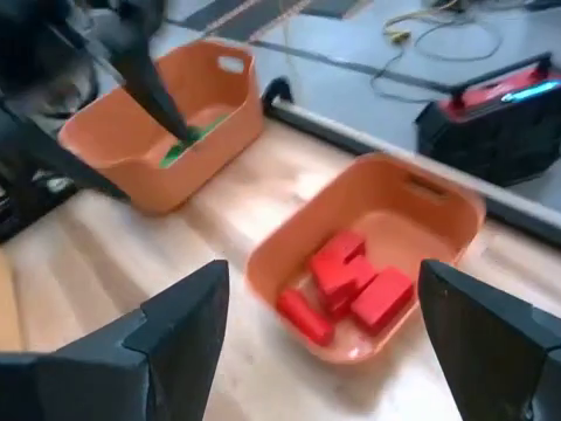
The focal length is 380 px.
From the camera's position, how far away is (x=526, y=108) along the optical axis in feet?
3.938

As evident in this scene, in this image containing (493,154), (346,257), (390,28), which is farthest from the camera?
(390,28)

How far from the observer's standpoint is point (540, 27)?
2.118 metres

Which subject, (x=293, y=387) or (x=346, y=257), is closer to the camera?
(x=293, y=387)

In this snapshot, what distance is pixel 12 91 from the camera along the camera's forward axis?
0.218m

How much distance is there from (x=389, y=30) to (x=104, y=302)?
259.9 cm

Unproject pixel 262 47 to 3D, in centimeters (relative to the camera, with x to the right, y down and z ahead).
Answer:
(-13.4, -120.9, 281.2)

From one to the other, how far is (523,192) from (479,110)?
1.455ft

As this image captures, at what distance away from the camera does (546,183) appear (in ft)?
4.657

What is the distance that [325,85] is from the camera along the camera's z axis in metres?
2.258

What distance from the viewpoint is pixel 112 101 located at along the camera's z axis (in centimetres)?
57.7

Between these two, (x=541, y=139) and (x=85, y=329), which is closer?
(x=85, y=329)

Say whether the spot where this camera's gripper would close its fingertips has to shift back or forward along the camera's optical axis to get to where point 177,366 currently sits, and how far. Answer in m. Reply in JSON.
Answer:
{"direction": "back", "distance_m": 0.039}

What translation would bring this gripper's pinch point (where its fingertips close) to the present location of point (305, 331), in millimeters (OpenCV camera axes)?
(12, 95, 247)

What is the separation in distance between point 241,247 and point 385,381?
0.744 feet

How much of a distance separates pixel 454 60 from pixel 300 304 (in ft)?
7.235

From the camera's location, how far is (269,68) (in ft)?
8.395

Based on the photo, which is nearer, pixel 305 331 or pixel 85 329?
pixel 305 331

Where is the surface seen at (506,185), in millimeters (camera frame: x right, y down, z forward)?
(876, -97, 1447)

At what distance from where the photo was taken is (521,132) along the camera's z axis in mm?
1270

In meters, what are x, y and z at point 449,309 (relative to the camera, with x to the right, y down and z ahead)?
(0.039, 0.023, 0.087)

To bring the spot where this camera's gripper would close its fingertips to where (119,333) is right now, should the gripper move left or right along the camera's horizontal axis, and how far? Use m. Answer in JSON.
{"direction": "left", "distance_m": 0.039}

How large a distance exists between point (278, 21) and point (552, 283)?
3.126 meters

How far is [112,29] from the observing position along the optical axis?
0.803 feet

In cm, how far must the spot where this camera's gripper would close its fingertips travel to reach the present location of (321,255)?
29.5

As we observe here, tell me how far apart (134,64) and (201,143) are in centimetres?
26.1

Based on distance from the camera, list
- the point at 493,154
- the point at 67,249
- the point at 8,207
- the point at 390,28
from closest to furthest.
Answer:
1. the point at 67,249
2. the point at 8,207
3. the point at 493,154
4. the point at 390,28
